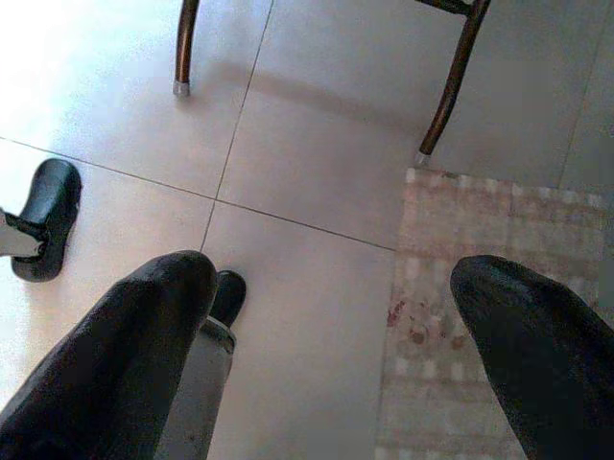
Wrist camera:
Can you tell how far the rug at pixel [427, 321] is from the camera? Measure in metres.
Estimated at 0.686 m.
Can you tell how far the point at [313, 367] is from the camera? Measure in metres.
Estimated at 0.667 m.
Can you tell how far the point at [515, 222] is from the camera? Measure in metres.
Estimated at 0.700 m.
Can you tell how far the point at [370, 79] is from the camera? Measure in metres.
Estimated at 0.660 m.
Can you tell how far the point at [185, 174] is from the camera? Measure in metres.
Estimated at 0.638 m.
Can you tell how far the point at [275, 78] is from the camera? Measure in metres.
Estimated at 0.647 m.
